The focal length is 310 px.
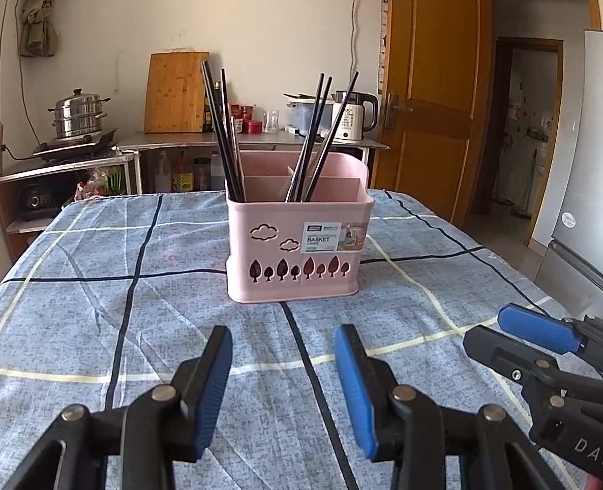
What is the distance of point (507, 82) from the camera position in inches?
97.59

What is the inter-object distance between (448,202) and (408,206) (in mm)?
1361

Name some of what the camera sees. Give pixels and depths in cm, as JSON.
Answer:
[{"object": "counter", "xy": [252, 142], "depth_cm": 122.4}, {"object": "pink basket", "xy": [294, 249], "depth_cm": 31.2}]

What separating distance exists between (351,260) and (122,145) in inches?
44.97

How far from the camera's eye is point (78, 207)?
0.507 meters

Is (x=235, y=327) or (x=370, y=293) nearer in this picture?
(x=235, y=327)

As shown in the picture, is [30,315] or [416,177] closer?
[30,315]

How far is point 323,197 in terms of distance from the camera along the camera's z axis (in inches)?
13.34

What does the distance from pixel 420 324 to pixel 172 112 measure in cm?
152.2

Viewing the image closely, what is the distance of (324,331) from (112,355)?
19.6cm

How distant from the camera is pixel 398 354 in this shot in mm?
267

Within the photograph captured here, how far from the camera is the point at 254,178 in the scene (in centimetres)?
31.3

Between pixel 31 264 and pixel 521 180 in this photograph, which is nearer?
pixel 31 264

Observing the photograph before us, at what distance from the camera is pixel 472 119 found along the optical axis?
62.39 inches

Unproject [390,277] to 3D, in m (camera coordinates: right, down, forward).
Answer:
(0.114, 0.040, 0.386)

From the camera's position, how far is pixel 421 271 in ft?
1.337

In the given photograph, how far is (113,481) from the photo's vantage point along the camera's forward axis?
12.5cm

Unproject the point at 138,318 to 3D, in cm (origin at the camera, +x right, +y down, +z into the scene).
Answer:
(-15.9, 7.2, 27.0)
